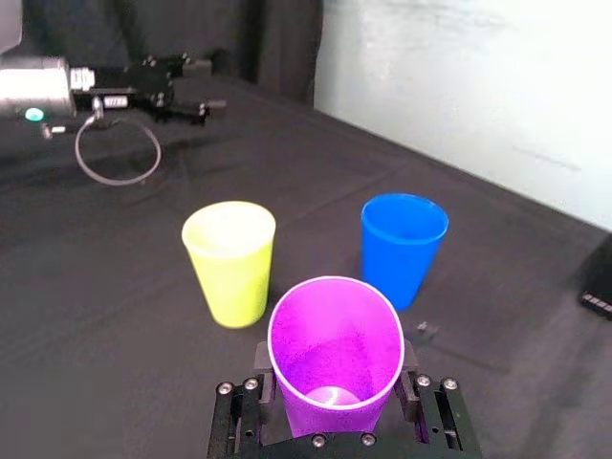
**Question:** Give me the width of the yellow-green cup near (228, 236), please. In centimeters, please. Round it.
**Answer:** 5 centimeters wide.

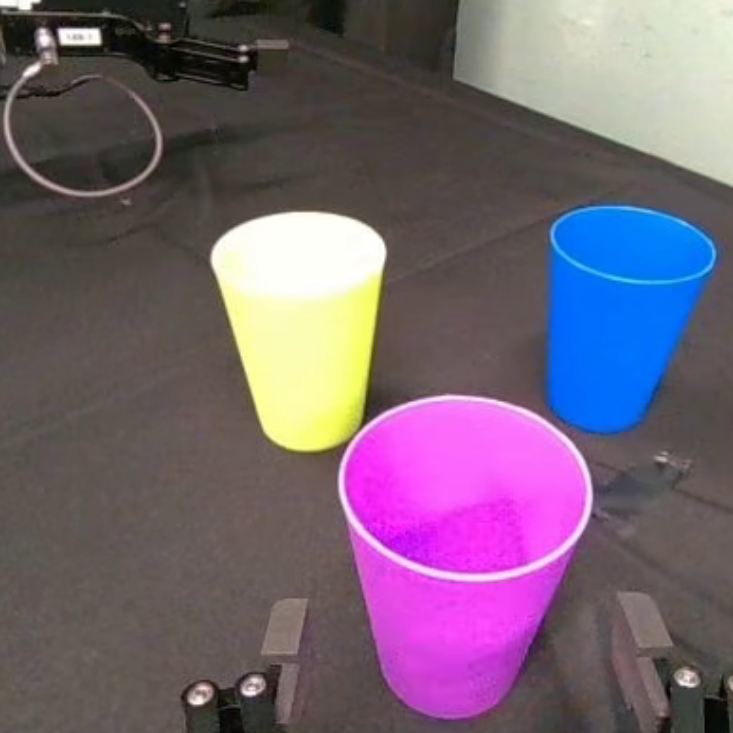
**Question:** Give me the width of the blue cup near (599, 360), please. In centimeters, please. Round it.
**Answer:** 5 centimeters wide.

